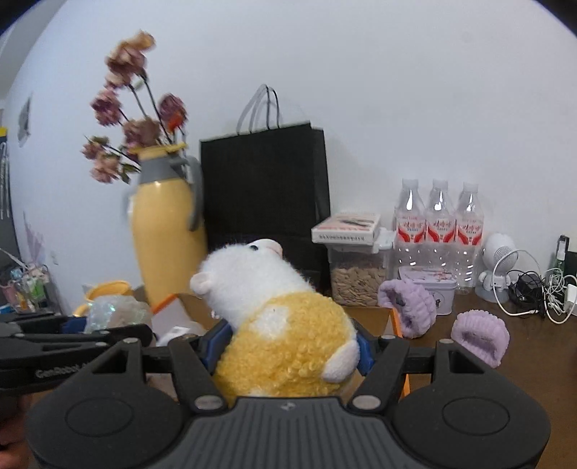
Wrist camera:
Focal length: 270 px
> hey which is further back, point column 227, row 44 or point column 291, row 134
point column 227, row 44
> What's the depth of the plush hamster in this frame? Report lengths in cm. A rough figure will do.
11 centimetres
> Which is farther away in this picture, point column 115, row 364 or point column 272, row 188?
point column 272, row 188
